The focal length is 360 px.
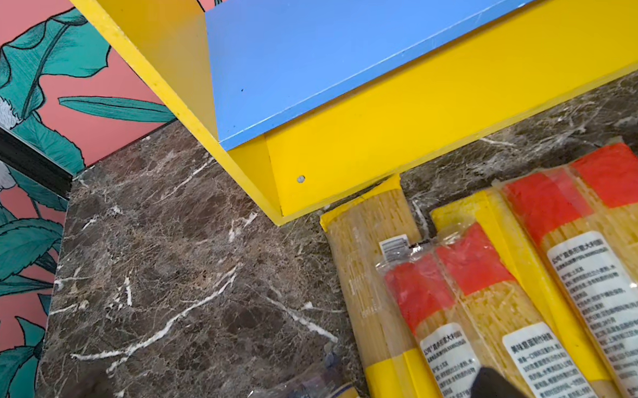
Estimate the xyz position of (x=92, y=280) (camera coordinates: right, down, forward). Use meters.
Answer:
(-0.300, 0.100, 0.463)

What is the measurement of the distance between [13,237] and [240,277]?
1.272ft

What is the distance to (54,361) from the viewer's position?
421 millimetres

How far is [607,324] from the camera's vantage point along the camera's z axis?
240 mm

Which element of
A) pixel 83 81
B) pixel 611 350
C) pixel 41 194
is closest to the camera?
pixel 611 350

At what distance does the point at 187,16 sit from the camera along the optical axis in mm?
333

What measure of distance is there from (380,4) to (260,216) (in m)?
0.241

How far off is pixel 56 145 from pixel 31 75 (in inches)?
4.89

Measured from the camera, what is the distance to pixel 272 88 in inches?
11.76

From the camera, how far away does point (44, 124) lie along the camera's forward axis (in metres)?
0.541

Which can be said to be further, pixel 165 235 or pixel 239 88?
pixel 165 235

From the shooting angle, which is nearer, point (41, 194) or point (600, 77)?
point (600, 77)

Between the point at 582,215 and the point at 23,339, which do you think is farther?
the point at 23,339

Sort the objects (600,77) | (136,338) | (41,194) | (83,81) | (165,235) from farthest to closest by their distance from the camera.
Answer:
(41,194)
(83,81)
(165,235)
(136,338)
(600,77)

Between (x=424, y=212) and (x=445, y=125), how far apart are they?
0.305ft

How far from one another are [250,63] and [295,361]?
0.842 feet

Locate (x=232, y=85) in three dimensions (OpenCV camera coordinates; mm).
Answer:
(-79, -96, 319)

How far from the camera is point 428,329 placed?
26.1cm

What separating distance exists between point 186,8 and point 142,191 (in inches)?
10.69

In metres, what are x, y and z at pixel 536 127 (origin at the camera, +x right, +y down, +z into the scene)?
(0.207, -0.066, 0.368)

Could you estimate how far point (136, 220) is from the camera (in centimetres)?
49.0

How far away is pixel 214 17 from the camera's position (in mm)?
388

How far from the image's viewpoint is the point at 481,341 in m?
0.241
